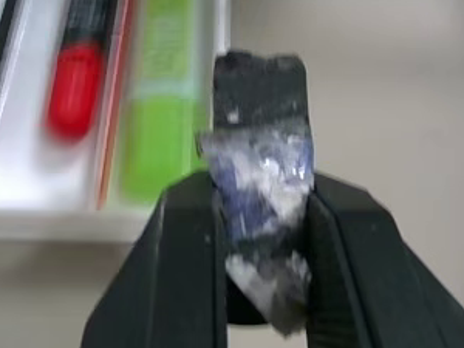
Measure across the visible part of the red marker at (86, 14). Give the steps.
True size ≈ 1.5 cm
Edges: (69, 11), (111, 19)
Size in pixels = √((111 − 69)² + (19 − 11)²) = 43 px
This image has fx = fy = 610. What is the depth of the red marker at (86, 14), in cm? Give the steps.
Distance = focal length × true size / size in pixels = 610 × 1.5 / 43 = 21.3 cm
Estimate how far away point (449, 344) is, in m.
0.064
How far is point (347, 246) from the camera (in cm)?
7.2
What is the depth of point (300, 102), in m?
0.098
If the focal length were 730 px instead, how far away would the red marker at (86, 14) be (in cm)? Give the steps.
Distance = focal length × true size / size in pixels = 730 × 1.5 / 43 = 25.5 cm
